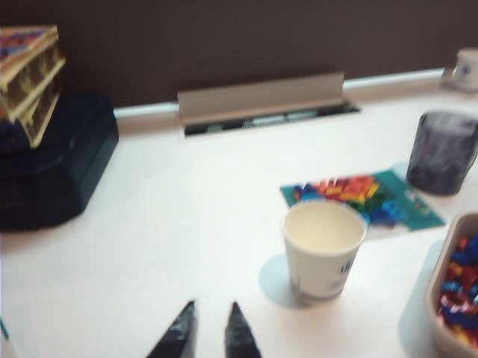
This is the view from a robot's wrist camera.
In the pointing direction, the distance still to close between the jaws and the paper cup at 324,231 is 0.216 m.
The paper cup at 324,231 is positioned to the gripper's right.
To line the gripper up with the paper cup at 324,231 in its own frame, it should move 0.089 m to the right and 0.137 m down.
